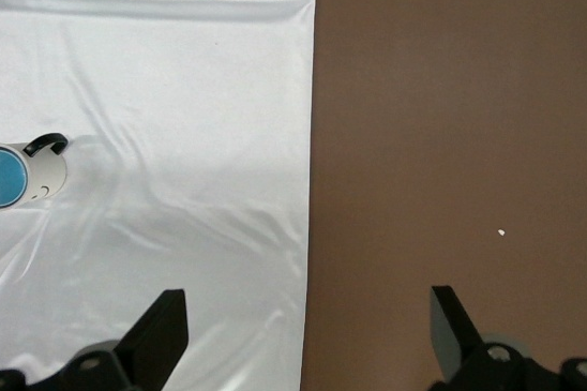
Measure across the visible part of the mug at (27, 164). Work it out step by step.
Actual size ~ 7.9 cm
Opposite edges: (24, 144), (34, 199)
Size in the image = sqrt((34 - 24)**2 + (199 - 144)**2) = 56 px
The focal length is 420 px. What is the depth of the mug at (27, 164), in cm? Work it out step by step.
Depth = focal length * actual size / size in the image = 420 * 7.9 / 56 = 59.2 cm
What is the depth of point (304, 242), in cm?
65.0
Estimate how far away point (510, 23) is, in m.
0.628
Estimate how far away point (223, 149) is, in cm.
64.2
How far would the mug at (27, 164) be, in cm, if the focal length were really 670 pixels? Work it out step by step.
Depth = focal length * actual size / size in the image = 670 * 7.9 / 56 = 94.5 cm
